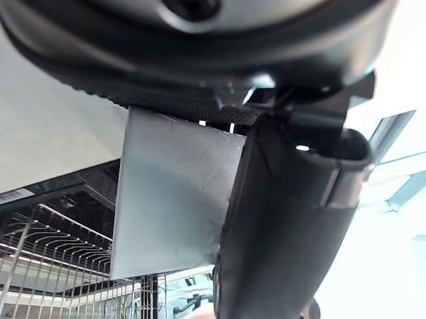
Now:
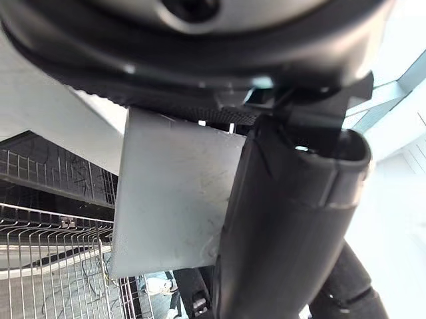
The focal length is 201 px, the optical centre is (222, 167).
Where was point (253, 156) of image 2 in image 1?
on the gripper
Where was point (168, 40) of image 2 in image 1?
on the gripper
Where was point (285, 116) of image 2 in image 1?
on the gripper
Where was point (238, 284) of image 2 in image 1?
on the gripper
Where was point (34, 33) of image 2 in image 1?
on the gripper
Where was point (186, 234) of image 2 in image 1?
moved
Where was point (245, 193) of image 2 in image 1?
on the gripper
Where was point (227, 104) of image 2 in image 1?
on the gripper
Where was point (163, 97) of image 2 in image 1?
on the gripper
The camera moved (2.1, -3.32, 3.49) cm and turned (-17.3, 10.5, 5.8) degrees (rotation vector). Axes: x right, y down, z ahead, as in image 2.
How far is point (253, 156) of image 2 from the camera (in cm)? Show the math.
In image 1: it moves with the camera, so can't triangulate
Depth by eye ≈ 6.4 cm
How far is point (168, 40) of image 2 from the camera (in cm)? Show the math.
In image 1: it moves with the camera, so can't triangulate
Depth by eye ≈ 4.6 cm
